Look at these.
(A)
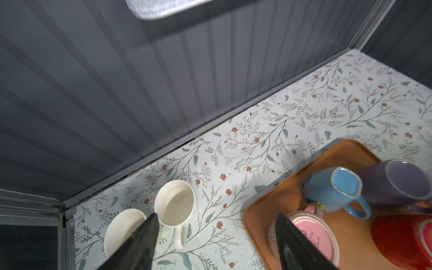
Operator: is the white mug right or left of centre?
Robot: left
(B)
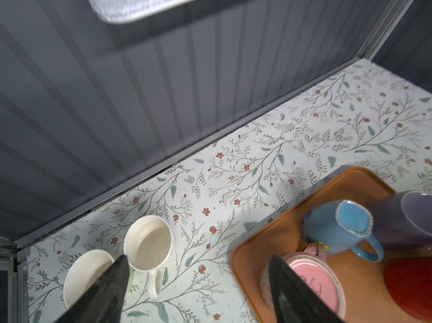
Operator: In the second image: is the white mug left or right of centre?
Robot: left
